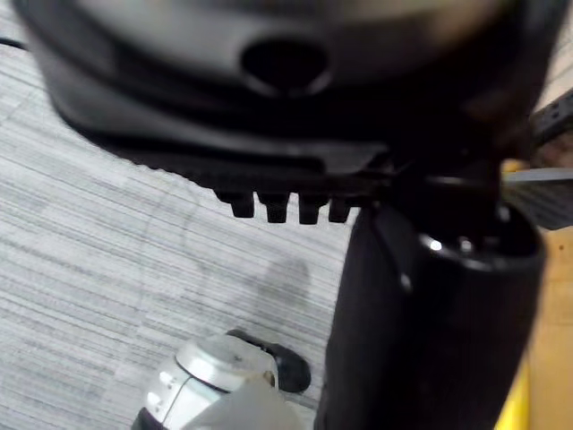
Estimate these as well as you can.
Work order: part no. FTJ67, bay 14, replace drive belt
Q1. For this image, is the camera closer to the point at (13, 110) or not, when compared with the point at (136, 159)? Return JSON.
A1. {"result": false}

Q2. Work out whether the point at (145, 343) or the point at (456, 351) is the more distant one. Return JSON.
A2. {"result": "point at (145, 343)"}

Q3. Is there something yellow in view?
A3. Yes, at the right edge.

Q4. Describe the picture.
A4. Black toothed gripper parts are seen close up above a grey streaked surface, with a white and black device below and yellow and orange-brown areas at the right.

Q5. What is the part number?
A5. FTJ67

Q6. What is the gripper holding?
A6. Nothing that can be seen.

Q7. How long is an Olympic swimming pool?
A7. An Olympic swimming pool is 50 metres long.

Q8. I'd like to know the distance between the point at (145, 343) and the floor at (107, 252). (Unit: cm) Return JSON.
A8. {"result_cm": 20.3}

